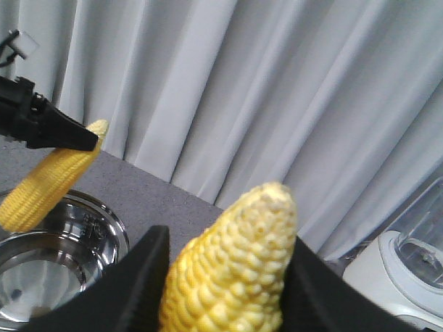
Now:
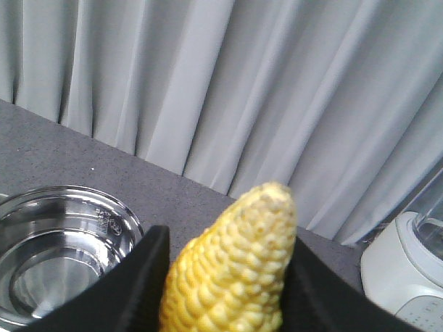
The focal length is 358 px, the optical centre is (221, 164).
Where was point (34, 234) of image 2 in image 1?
[16, 234]
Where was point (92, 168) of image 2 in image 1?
hidden
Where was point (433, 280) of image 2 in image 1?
[412, 300]
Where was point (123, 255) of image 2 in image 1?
[106, 261]
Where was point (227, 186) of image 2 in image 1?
[214, 196]
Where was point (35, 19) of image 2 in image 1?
[31, 17]
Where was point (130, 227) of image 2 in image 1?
[114, 233]
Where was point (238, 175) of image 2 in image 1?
[226, 185]
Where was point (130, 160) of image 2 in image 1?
[118, 164]
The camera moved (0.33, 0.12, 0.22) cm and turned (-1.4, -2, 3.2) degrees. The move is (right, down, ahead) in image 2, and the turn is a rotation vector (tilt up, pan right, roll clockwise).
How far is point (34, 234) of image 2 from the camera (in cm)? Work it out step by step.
Same point in image 1: (16, 234)
Lens distortion: small
Without the rotation = (16, 234) rotated by (1.4, 2, -3.2) degrees = (37, 234)
Shift in x = 37 - 34 = 3 px, too small to triangulate
Estimated depth: about 58.6 cm
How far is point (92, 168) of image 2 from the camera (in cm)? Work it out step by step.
Same point in image 1: hidden, so can't triangulate
Estimated depth: about 82.7 cm
